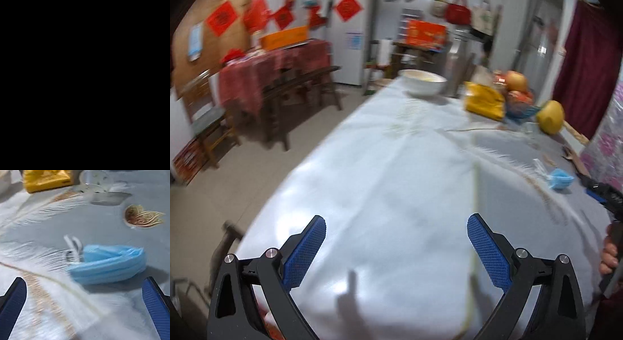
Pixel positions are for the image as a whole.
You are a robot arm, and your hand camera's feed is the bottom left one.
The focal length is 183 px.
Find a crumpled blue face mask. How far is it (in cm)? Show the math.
Pixel: (107, 264)
Opposite edges: (99, 284), (106, 245)
Size in the image = sqrt((106 - 99)^2 + (284 - 245)^2) = 40 px
True size: about 3.6 cm
Depth = focal length * true size / size in the image = 183 * 3.6 / 40 = 16.5 cm
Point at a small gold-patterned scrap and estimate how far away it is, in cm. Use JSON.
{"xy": [141, 216], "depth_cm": 23.3}
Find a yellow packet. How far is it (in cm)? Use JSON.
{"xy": [46, 171], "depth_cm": 36.7}
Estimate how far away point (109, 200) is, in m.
0.280
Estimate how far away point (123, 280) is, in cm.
17.2
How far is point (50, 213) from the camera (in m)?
0.300
